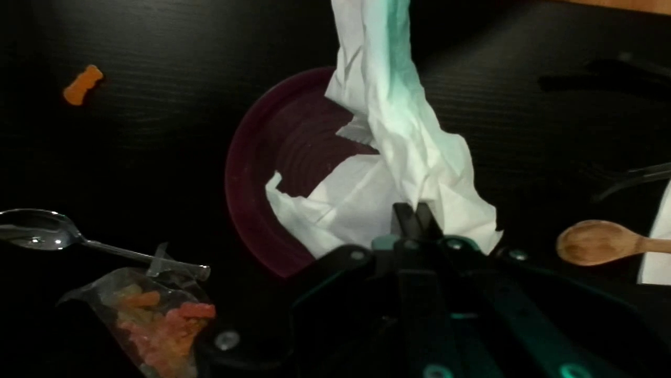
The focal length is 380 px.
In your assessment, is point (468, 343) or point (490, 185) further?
point (490, 185)

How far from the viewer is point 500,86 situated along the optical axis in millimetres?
323

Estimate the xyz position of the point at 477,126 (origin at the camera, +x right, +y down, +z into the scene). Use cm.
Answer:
(12.0, -5.5, 32.9)

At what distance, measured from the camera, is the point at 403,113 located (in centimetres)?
16.5

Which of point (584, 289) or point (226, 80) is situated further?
point (226, 80)

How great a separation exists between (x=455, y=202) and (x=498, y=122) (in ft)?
0.624

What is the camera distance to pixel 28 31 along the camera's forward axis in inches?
10.77

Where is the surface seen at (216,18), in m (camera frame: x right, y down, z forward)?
(-0.090, -0.128, 0.286)

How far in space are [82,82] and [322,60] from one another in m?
0.179

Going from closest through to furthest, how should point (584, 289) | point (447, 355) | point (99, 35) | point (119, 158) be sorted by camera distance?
1. point (447, 355)
2. point (584, 289)
3. point (99, 35)
4. point (119, 158)

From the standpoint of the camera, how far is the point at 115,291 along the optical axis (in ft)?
1.020

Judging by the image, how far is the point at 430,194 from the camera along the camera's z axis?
0.164 meters

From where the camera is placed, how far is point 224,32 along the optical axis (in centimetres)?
28.8

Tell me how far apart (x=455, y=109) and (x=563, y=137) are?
0.341ft

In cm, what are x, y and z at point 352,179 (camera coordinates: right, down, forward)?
(0.7, -0.5, 18.0)

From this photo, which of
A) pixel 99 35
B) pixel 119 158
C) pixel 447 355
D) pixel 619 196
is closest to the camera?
pixel 447 355

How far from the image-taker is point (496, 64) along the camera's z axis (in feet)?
1.043

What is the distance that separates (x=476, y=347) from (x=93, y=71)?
31.5 centimetres

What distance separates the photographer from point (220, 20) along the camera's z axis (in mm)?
286

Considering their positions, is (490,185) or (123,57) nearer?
(123,57)

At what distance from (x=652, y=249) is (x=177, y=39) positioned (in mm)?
469

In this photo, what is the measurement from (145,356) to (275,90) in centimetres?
24.9

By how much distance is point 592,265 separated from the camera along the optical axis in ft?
1.214
